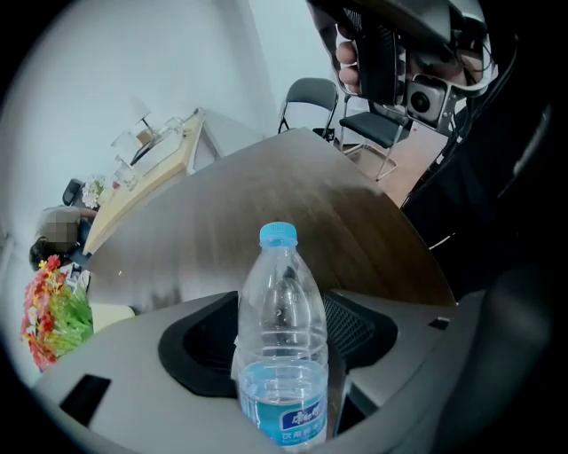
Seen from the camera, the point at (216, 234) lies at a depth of 21.5 centimeters.
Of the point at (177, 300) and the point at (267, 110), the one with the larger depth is the point at (267, 110).
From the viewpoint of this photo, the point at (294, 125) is 109.1 centimeters away.
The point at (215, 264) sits 18.9 centimeters from the camera.
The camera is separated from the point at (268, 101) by 98.4 centimeters.
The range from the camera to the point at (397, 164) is 107.8 centimeters.
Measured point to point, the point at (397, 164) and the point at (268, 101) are 142.6 centimeters apart.
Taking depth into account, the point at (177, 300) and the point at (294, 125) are 143.4 centimeters apart.
